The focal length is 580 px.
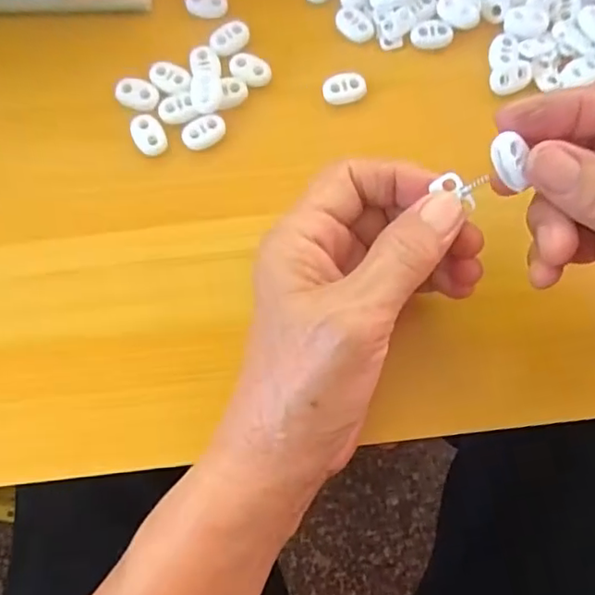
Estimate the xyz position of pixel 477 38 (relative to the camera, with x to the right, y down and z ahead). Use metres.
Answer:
(0.097, -0.139, 0.314)

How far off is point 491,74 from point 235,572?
26.6cm

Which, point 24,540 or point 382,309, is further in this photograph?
point 24,540

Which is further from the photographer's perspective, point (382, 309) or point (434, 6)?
point (434, 6)

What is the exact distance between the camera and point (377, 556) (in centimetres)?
74.3

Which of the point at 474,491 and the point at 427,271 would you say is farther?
the point at 474,491

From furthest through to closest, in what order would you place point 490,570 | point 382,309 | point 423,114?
point 490,570 → point 423,114 → point 382,309

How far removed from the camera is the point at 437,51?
1.028ft

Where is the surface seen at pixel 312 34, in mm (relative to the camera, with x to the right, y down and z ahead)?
(8, -141, 313)

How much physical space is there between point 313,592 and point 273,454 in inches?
23.91

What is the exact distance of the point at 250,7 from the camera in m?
0.314

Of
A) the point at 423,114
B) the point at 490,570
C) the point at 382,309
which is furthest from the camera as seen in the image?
the point at 490,570

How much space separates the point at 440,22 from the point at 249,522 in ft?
0.872

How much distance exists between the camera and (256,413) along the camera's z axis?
0.686 ft

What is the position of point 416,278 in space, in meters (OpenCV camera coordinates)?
(0.042, -0.007, 0.208)

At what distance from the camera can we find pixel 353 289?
0.656 feet

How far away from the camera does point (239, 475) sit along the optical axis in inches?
8.21

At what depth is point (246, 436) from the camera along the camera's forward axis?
0.211 meters

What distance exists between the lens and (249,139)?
0.301 m

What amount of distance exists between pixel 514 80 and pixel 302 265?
0.172 meters

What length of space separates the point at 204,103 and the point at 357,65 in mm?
84

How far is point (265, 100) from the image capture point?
30.4cm

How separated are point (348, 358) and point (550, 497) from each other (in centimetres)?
24.9
